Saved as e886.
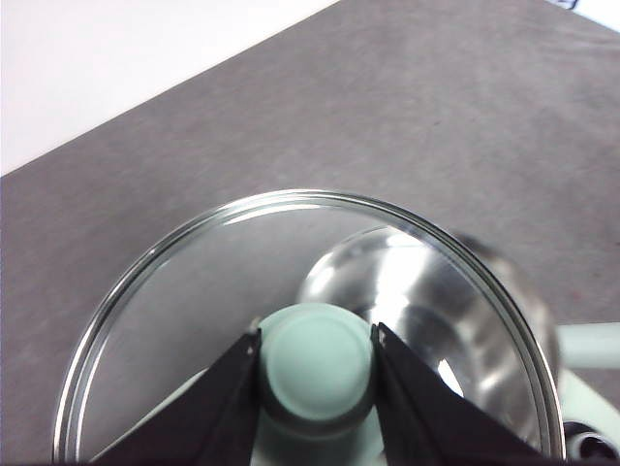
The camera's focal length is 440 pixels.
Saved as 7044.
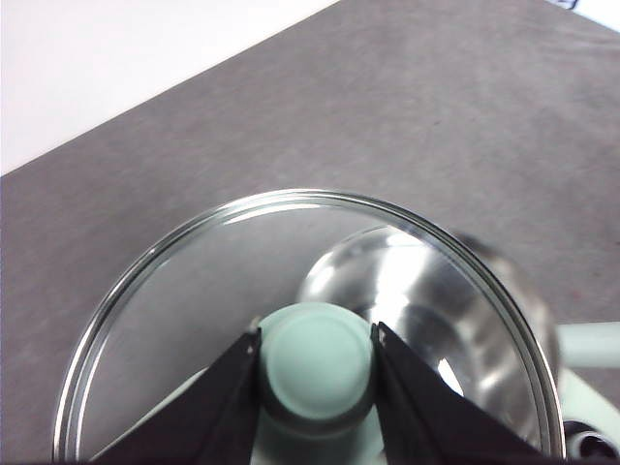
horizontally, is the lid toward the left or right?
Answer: Right.
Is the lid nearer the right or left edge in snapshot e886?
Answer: Right.
